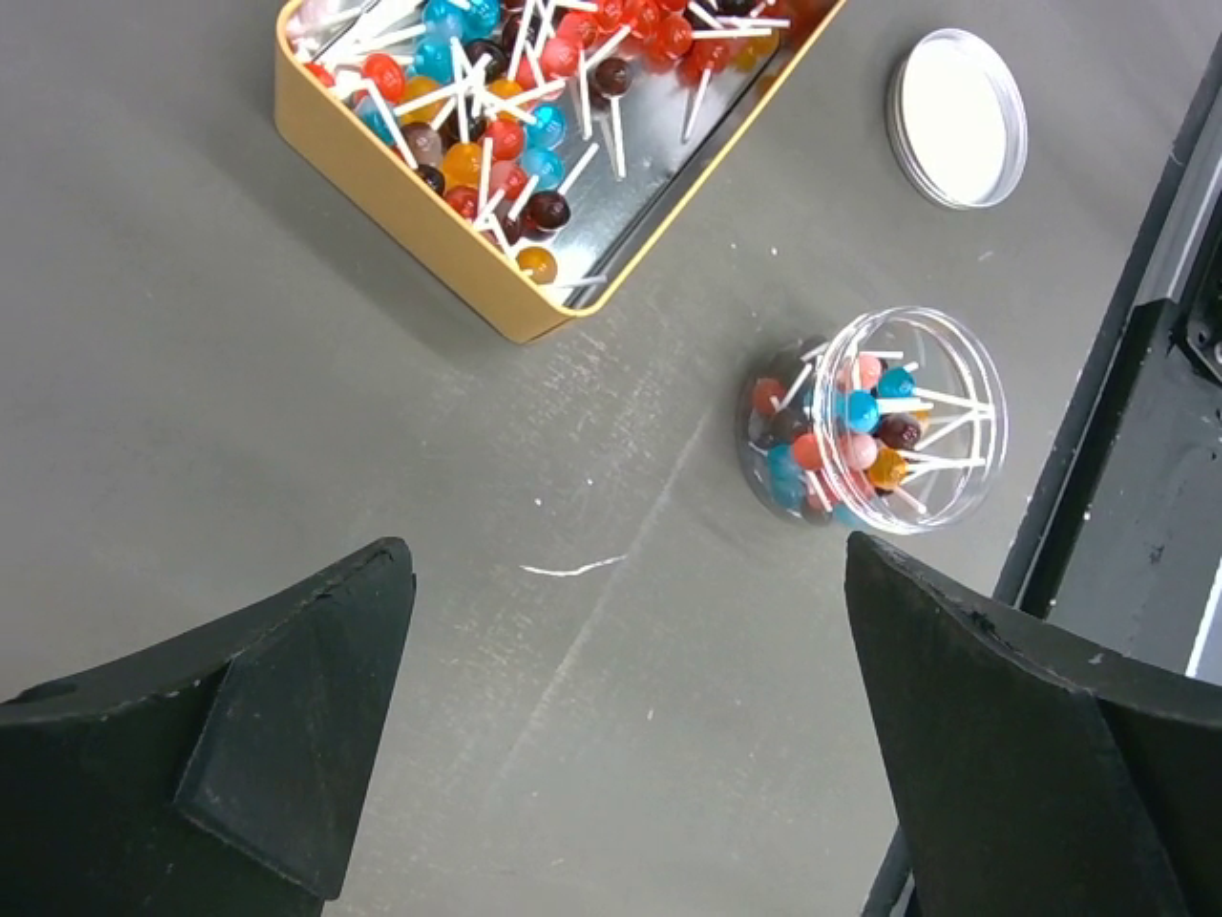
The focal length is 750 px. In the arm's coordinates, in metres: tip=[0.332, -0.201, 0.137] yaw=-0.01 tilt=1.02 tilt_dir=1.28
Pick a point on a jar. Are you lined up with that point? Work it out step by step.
Jar: pixel (871, 428)
Spot straight below the gripper: (488, 544)
Offset right in the picture ~ 0.139 m
Offset up in the picture ~ 0.042 m
Picture right, in the arm's axes = (cos(yaw), sin(yaw)) = (cos(-0.01), sin(-0.01)) = (1.000, -0.010)
Picture up, in the arm's axes = (-sin(yaw), cos(yaw)) = (0.010, 1.000)
Move = offset right * picture right + offset up * picture up = 0.139 * (1.000, -0.010) + 0.042 * (0.010, 1.000) = (0.139, 0.041) m
Target = tip + move = (0.332, -0.201) + (0.139, 0.041) = (0.471, -0.160) m
Distance to move = sqrt(0.139**2 + 0.041**2) = 0.145 m
Lined up (within 0.02 m)? 0.145 >= 0.02, so no
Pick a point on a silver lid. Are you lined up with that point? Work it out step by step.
Silver lid: pixel (957, 119)
Spot straight below the gripper: (488, 544)
Offset right in the picture ~ 0.232 m
Offset up in the picture ~ 0.205 m
Picture right, in the arm's axes = (cos(yaw), sin(yaw)) = (cos(-0.01), sin(-0.01)) = (1.000, -0.010)
Picture up, in the arm's axes = (-sin(yaw), cos(yaw)) = (0.010, 1.000)
Move = offset right * picture right + offset up * picture up = 0.232 * (1.000, -0.010) + 0.205 * (0.010, 1.000) = (0.234, 0.203) m
Target = tip + move = (0.332, -0.201) + (0.234, 0.203) = (0.566, 0.002) m
Distance to move = sqrt(0.234**2 + 0.203**2) = 0.310 m
Lined up (within 0.02 m)? 0.310 >= 0.02, so no
